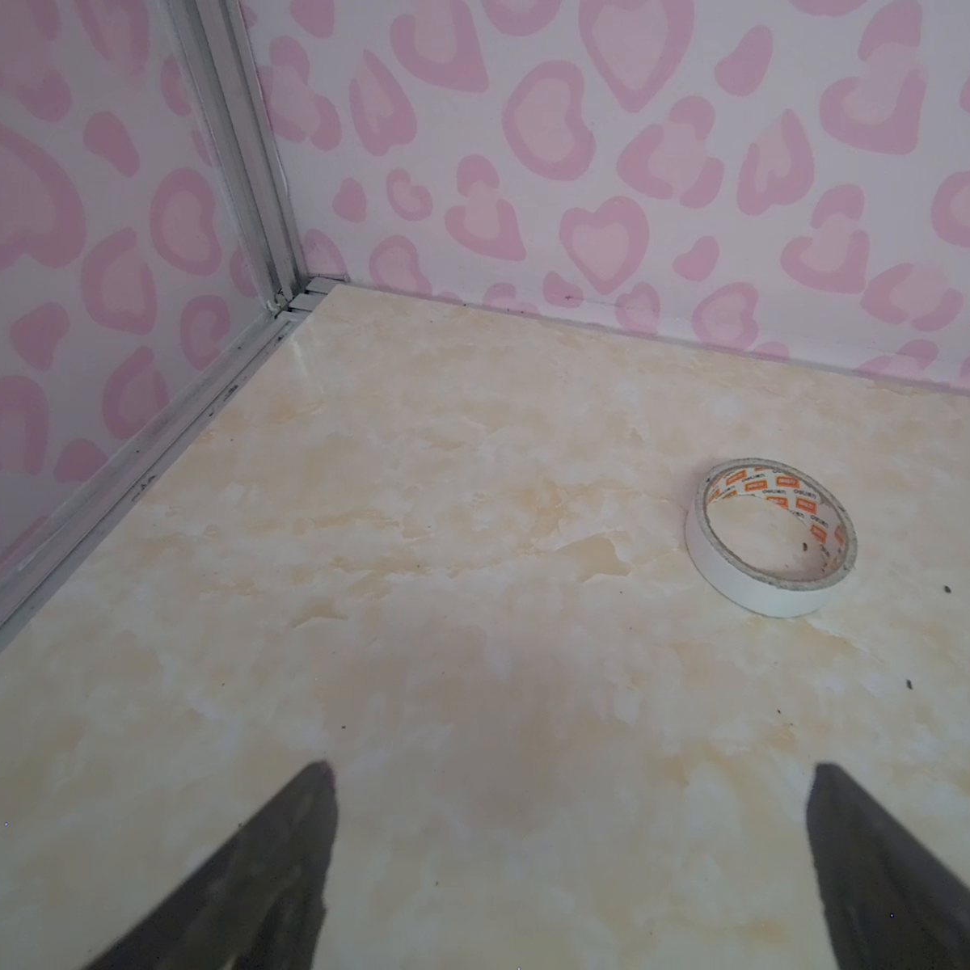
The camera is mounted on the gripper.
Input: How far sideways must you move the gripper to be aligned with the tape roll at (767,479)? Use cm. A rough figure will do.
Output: Right: 13 cm
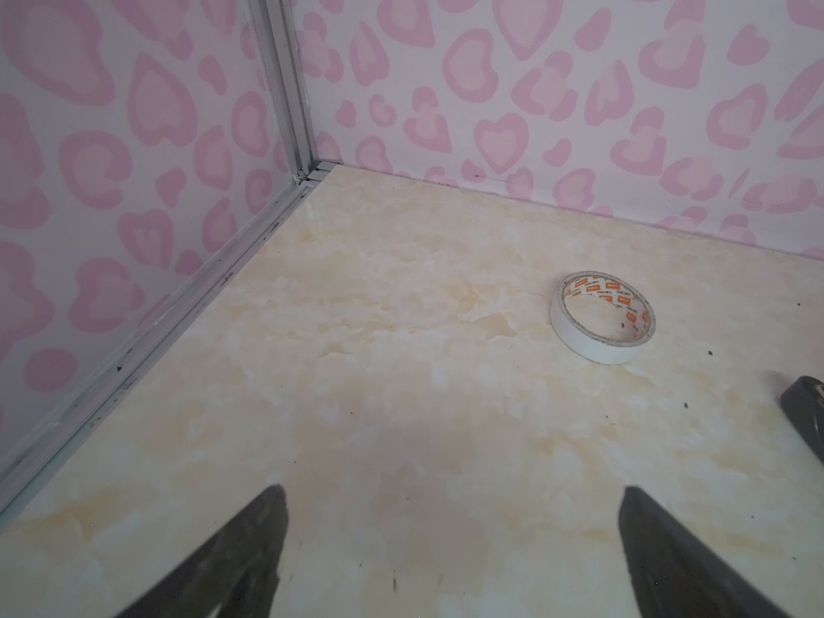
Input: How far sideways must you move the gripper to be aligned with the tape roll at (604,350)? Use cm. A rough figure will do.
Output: Right: 14 cm
